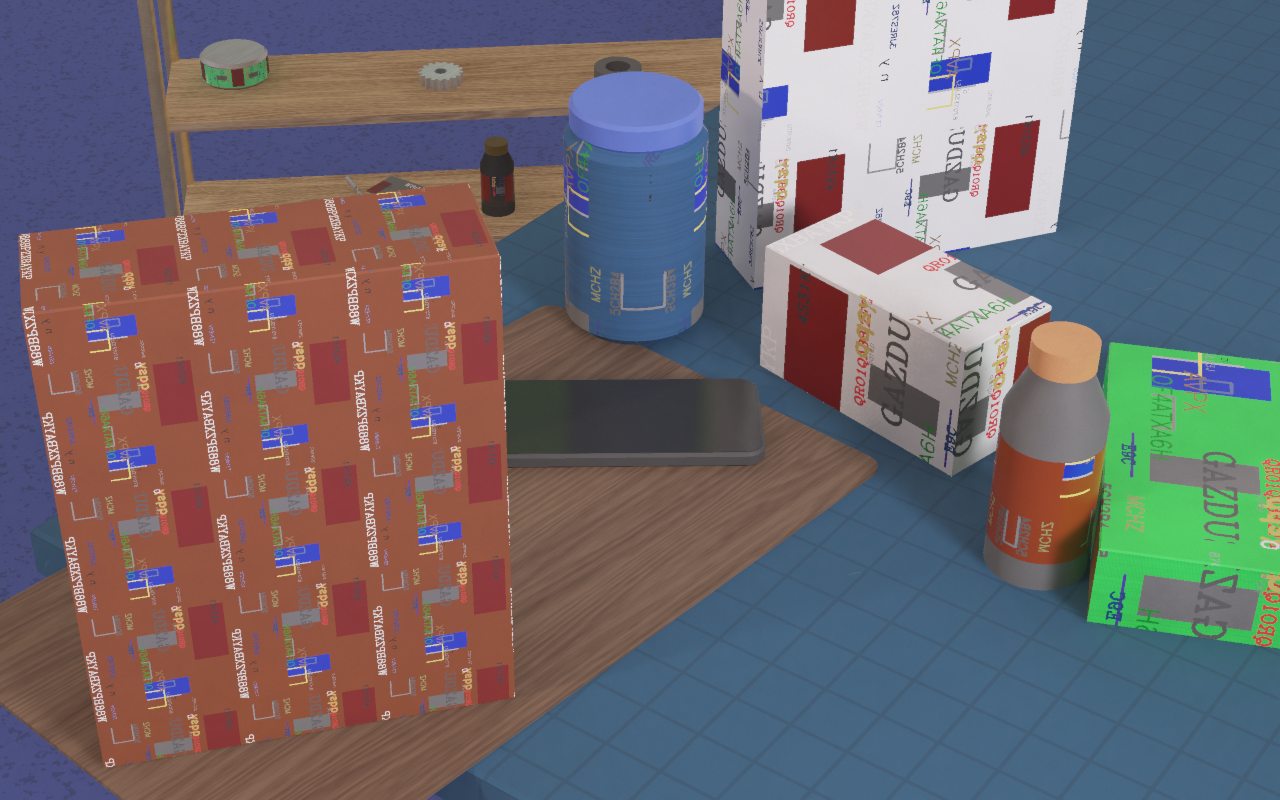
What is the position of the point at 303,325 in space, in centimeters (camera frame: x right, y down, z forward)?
(-12.2, -2.7, 75.2)

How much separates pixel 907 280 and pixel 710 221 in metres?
0.23

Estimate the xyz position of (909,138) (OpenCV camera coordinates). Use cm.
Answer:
(14.9, -14.4, 114.6)

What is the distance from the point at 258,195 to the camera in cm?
274.8

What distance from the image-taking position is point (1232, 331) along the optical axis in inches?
44.56

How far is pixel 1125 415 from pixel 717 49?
1798 millimetres

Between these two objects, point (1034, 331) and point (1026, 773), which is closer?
point (1026, 773)

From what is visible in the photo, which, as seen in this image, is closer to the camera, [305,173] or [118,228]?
[118,228]

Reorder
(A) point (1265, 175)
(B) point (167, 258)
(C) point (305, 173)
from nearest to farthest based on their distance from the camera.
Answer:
(B) point (167, 258), (A) point (1265, 175), (C) point (305, 173)

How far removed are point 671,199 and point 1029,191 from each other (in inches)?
9.85

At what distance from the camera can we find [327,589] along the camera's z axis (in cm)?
82.0

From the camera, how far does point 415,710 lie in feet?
2.84

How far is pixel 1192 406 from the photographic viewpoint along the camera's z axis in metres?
0.99

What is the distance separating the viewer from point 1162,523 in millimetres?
917

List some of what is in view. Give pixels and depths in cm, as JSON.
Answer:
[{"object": "jar", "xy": [635, 207], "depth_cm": 105.8}]

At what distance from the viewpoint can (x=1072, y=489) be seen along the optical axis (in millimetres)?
913

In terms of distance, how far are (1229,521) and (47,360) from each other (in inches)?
20.08

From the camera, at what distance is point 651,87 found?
42.38 inches
